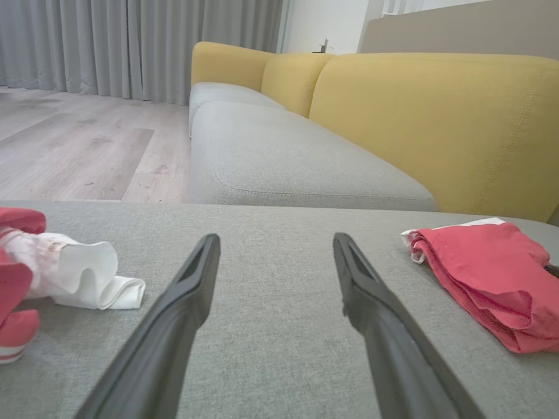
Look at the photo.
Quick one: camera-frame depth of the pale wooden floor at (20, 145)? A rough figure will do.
142 cm
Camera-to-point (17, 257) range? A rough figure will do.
15 cm
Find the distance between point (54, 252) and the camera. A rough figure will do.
15 cm
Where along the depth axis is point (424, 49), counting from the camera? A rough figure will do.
124 cm
